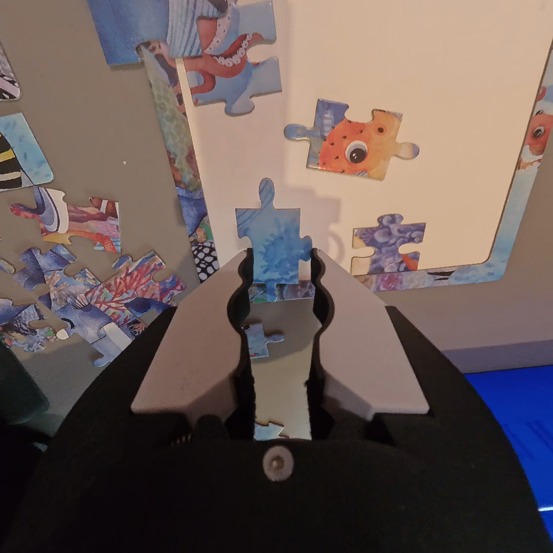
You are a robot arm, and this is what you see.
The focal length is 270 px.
Operator: So how far away from us is the board at column 412, row 43 in this picture? A rough figure will do.
Robot: About 13cm
Operator: Is it the case that point column 293, row 0 is closer to the camera than the blue floor at column 533, row 443?
Robot: Yep
Operator: farther from camera: point column 175, row 360 than point column 552, row 325?
Robot: Nope
Operator: Guess how far point column 519, row 360 is from the lens. A rough figure will do.
Robot: About 23cm
Operator: Which object has the greater depth, point column 6, row 329 or point column 213, row 116?
Robot: Point column 6, row 329
Operator: How far does point column 447, row 273 lie from the point of view of this shot? A rough figure will do.
Robot: About 19cm
